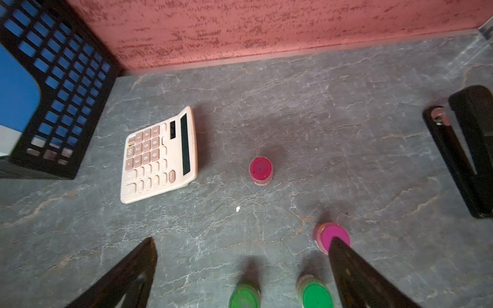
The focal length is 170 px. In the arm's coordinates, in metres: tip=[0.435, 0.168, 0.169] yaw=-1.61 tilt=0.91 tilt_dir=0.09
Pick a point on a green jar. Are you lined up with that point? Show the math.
Green jar: at (245, 296)
Where the gripper would land if it went straight down: (262, 243)
Offset right in the image ≈ -0.017 m
Offset up in the image ≈ -0.047 m
Image right, in the arm's axes = (cos(yaw), sin(yaw)) = (cos(-1.61), sin(-1.61)) = (-0.039, -0.999)
Image up, in the arm's axes = (-sin(yaw), cos(yaw)) = (0.999, -0.039)
Move = offset right · image right + offset up · image up = -0.017 · (-0.039, -0.999) + (-0.047) · (0.999, -0.039) = (-0.046, 0.019) m
Goal = tip + move = (0.435, 0.168) + (-0.046, 0.019) = (0.389, 0.187) m
Distance to move = √((-0.046)² + 0.019²) = 0.050 m
Lined up (within 0.02 m)? 0.050 ≥ 0.02, so no
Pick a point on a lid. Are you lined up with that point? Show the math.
Lid: at (319, 292)
Where the gripper would land if it went straight down: (262, 243)
Offset right in the image ≈ 0.060 m
Offset up in the image ≈ -0.041 m
Image right, in the arm's axes = (cos(yaw), sin(yaw)) = (cos(-1.61), sin(-1.61)) = (-0.039, -0.999)
Image up, in the arm's axes = (-sin(yaw), cos(yaw)) = (0.999, -0.039)
Move = offset right · image right + offset up · image up = 0.060 · (-0.039, -0.999) + (-0.041) · (0.999, -0.039) = (-0.043, -0.058) m
Goal = tip + move = (0.435, 0.168) + (-0.043, -0.058) = (0.392, 0.110) m
Distance to move = √((-0.043)² + (-0.058)²) = 0.072 m
Lined up (within 0.02 m)? 0.072 ≥ 0.02, so no
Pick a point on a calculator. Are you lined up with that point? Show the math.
Calculator: at (160, 157)
Where the gripper would land if it went straight down: (262, 243)
Offset right in the image ≈ -0.159 m
Offset up in the image ≈ 0.113 m
Image right, in the arm's axes = (cos(yaw), sin(yaw)) = (cos(-1.61), sin(-1.61)) = (-0.039, -0.999)
Image up, in the arm's axes = (-sin(yaw), cos(yaw)) = (0.999, -0.039)
Move = offset right · image right + offset up · image up = -0.159 · (-0.039, -0.999) + 0.113 · (0.999, -0.039) = (0.119, 0.154) m
Goal = tip + move = (0.435, 0.168) + (0.119, 0.154) = (0.554, 0.322) m
Distance to move = √(0.119² + 0.154²) = 0.195 m
Lined up (within 0.02 m)? 0.195 ≥ 0.02, so no
